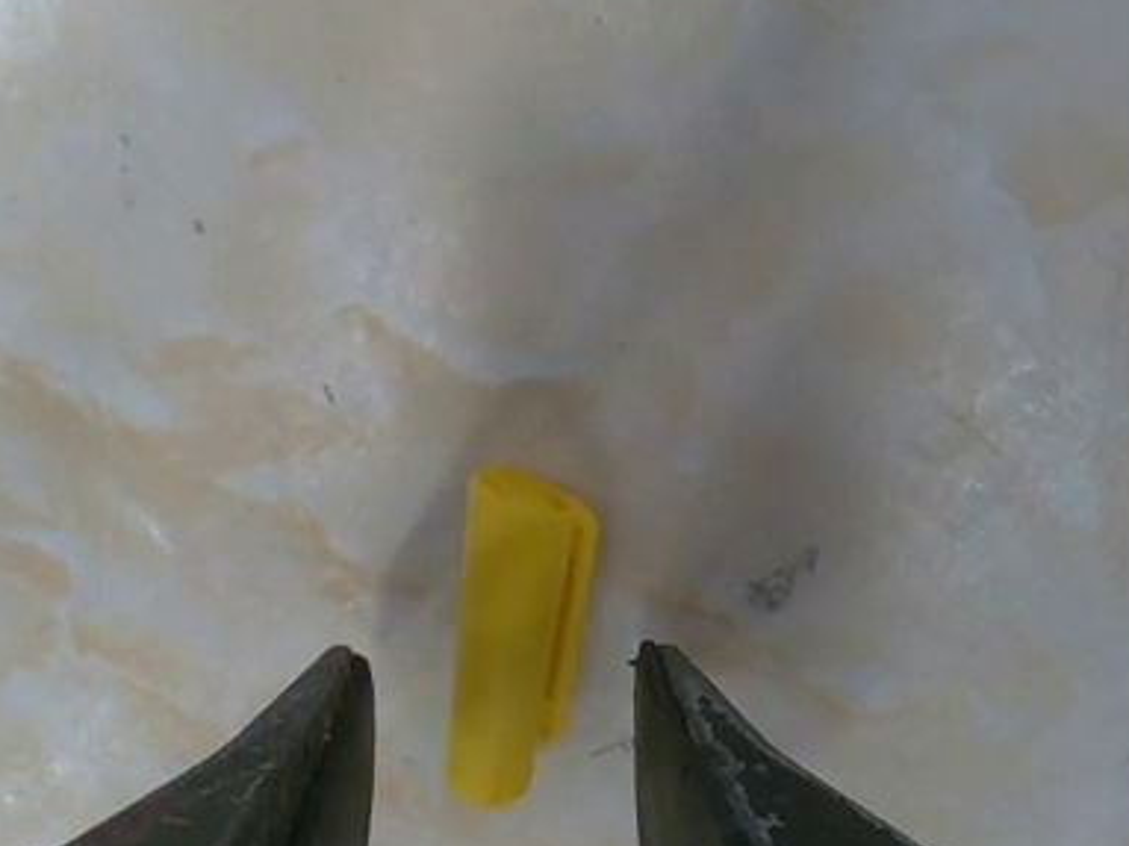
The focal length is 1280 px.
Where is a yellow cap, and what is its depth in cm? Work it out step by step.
Pixel: (532, 526)
Edge pixels: (457, 633), (578, 643)
Apparent size = √((578 − 457)² + (643 − 633)²) = 121 px
Real size ≈ 1.4 cm
Depth = focal length × real size / apparent size = 1280 × 1.4 / 121 = 14.8 cm
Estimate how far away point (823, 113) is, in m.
0.127
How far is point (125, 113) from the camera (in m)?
0.137
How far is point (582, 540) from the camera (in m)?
0.144
